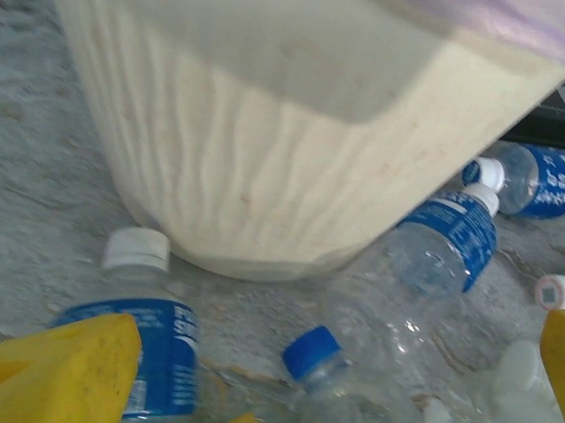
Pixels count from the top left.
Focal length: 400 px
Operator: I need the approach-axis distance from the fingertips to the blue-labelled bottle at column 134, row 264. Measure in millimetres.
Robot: About 92 mm
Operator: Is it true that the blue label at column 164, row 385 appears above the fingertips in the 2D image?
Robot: No
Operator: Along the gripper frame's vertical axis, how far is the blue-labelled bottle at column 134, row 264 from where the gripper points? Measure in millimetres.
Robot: Down by 50 mm
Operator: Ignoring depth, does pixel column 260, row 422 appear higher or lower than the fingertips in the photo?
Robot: Lower
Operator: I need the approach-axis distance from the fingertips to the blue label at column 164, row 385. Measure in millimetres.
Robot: About 42 mm
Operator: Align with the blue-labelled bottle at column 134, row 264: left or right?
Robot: Left
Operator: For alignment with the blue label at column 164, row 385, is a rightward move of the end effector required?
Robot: No
